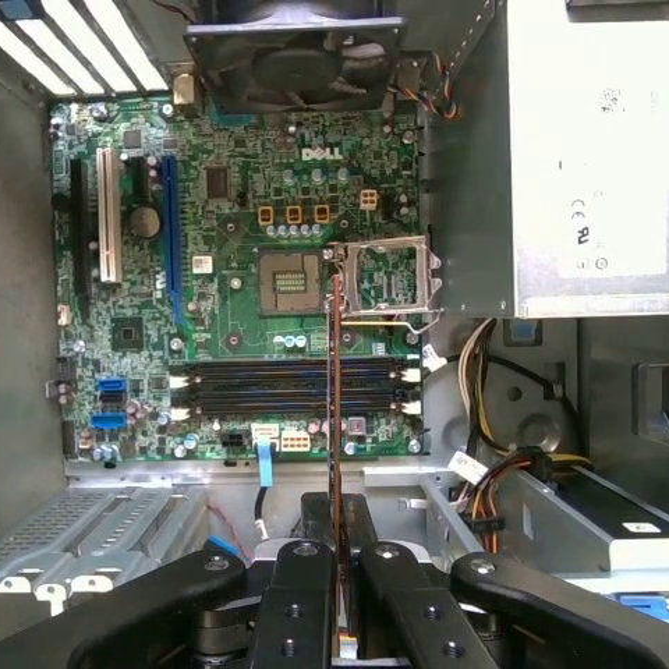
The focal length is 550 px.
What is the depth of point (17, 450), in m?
0.32
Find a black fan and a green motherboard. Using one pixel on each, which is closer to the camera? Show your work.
Black fan: pixel (291, 59), depth ~ 25.1 cm
Green motherboard: pixel (236, 202), depth ~ 36.1 cm
Comparison: 25.1 < 36.1
Closer to the camera: black fan
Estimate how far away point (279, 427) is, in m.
0.37
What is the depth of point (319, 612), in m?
0.09
